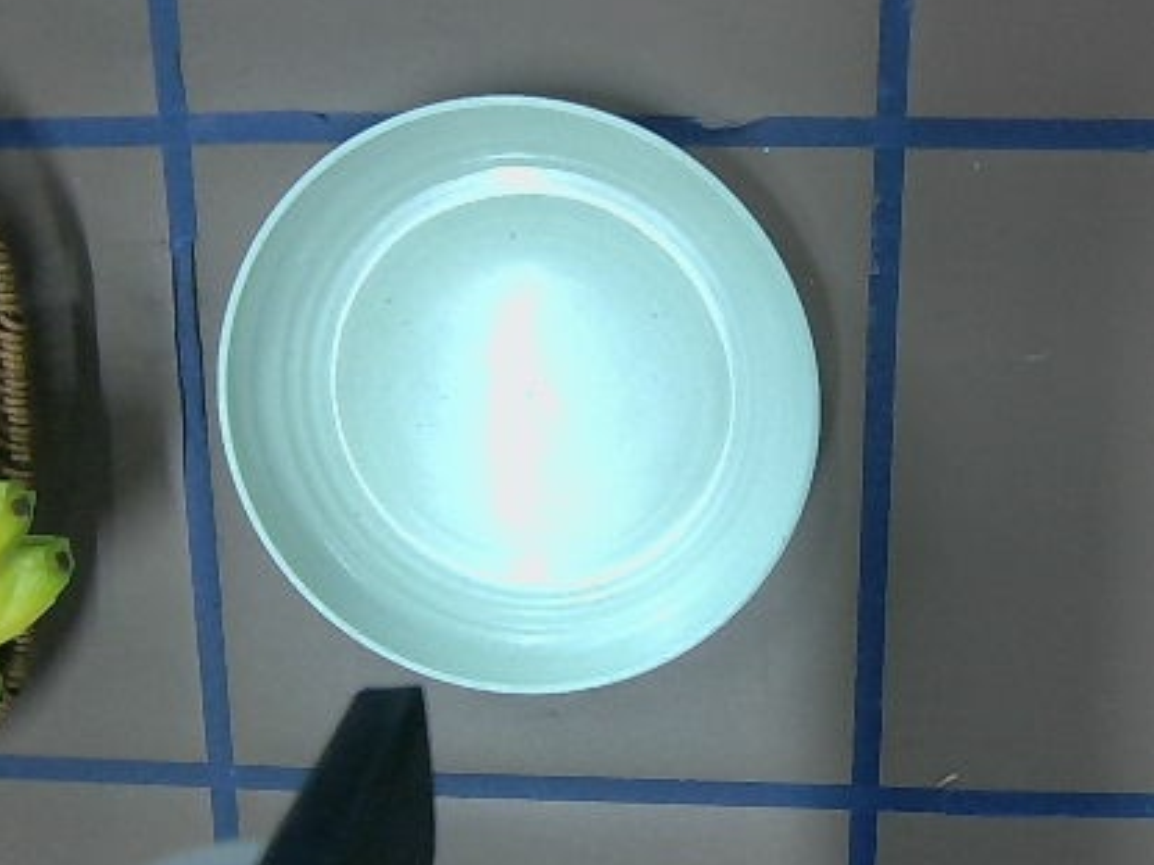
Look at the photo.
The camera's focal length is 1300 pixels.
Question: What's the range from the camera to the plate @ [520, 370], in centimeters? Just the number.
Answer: 43.4

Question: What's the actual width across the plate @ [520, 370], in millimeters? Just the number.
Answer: 194

